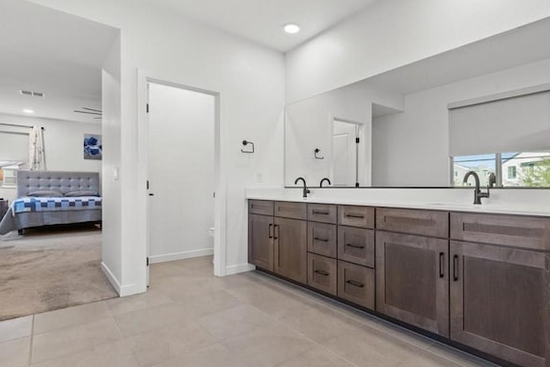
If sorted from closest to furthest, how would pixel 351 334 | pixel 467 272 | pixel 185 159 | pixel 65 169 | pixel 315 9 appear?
pixel 467 272
pixel 351 334
pixel 315 9
pixel 185 159
pixel 65 169

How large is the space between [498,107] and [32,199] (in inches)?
297

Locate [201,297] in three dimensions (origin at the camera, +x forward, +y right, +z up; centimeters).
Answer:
(275, -64, -100)

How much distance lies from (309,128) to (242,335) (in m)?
2.35

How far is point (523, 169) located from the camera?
77.1 inches

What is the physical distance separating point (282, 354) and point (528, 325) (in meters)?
1.27

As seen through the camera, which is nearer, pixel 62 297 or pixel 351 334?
pixel 351 334

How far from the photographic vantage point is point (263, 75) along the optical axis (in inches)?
150

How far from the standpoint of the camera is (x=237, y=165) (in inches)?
141

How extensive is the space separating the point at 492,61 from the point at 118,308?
3345 millimetres

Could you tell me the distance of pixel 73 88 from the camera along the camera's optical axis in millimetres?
5321

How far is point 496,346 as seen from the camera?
158cm

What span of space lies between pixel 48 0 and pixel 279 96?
2329 mm

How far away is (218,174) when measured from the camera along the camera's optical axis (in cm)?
345

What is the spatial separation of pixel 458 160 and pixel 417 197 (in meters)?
0.41

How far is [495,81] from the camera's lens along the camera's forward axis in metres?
2.14

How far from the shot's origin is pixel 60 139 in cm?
782

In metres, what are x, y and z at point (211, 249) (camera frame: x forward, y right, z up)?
(4.48, -0.89, -0.94)

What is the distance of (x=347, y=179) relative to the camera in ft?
10.3

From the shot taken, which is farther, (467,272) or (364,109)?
(364,109)

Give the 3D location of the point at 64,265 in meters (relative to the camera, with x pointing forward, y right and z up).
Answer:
(3.93, -2.59, -1.01)

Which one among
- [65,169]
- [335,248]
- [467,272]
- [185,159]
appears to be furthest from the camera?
[65,169]

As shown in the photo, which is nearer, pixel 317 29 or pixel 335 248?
pixel 335 248
